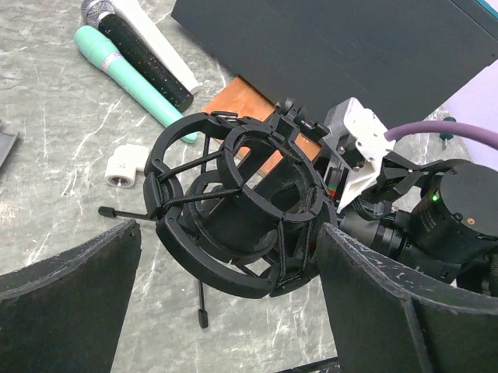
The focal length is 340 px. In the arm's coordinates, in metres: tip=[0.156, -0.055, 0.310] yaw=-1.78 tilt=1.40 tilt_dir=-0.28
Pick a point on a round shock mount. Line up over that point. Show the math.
Round shock mount: at (258, 209)
Where the gripper would land: (136, 316)
Gap right in the image ≈ 0.007 m
Gap up in the image ≈ 0.005 m
Image right, in the arm's axes = (cos(yaw), sin(yaw)) = (cos(-1.78), sin(-1.78)) = (-0.208, -0.978)
Image up, in the arm's axes = (-sin(yaw), cos(yaw)) = (0.978, -0.208)
Move = gap right × image right + gap up × image up = 0.007 × (-0.208, -0.978) + 0.005 × (0.978, -0.208) = (0.003, -0.008) m
New position = tip + move = (0.156, -0.055) + (0.003, -0.008) = (0.159, -0.063) m
Distance to move = √(0.003² + (-0.008)²) = 0.009 m
Already lined up (within 0.02 m)? 0.009 < 0.02, so yes
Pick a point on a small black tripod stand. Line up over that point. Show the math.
Small black tripod stand: at (106, 211)
Where the gripper would land: (136, 316)
Gap right in the image ≈ -0.057 m
Gap up in the image ≈ 0.122 m
Image right, in the arm's axes = (cos(yaw), sin(yaw)) = (cos(-1.78), sin(-1.78)) = (-0.208, -0.978)
Image up, in the arm's axes = (-sin(yaw), cos(yaw)) = (0.978, -0.208)
Move = gap right × image right + gap up × image up = -0.057 × (-0.208, -0.978) + 0.122 × (0.978, -0.208) = (0.131, 0.030) m
New position = tip + move = (0.156, -0.055) + (0.131, 0.030) = (0.287, -0.025) m
Distance to move = √(0.131² + 0.030²) = 0.134 m
Already lined up (within 0.02 m)? 0.134 ≥ 0.02, so no
